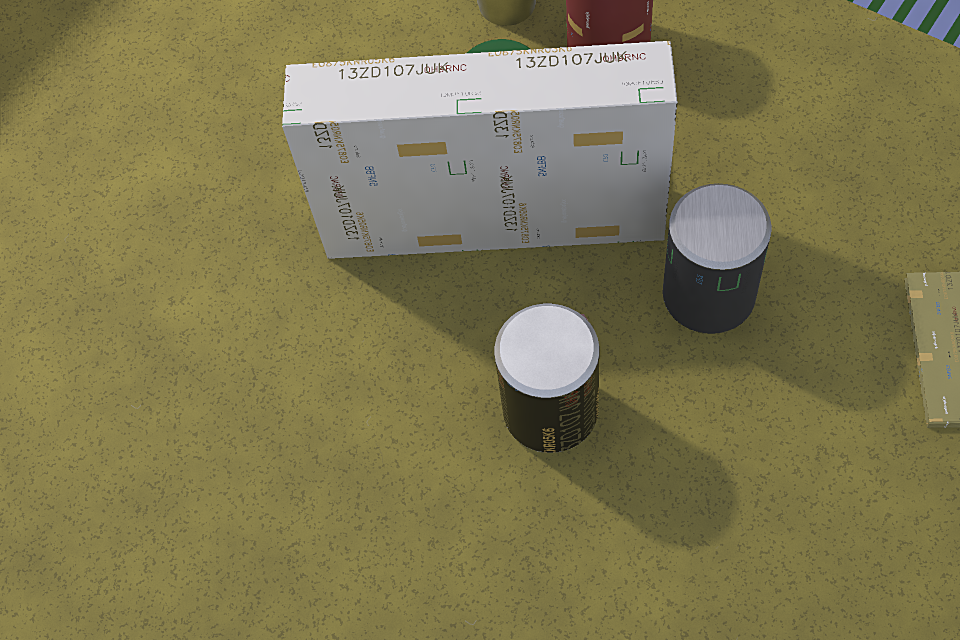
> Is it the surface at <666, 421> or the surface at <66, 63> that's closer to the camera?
surface at <666, 421>
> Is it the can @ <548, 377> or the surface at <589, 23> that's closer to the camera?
can @ <548, 377>
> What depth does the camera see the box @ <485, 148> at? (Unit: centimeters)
97.3
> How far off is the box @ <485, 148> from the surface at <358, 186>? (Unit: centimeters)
10.8
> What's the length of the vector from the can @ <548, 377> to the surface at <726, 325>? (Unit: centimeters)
18.8
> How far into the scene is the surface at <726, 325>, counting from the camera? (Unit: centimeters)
103.6
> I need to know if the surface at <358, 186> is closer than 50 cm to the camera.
No
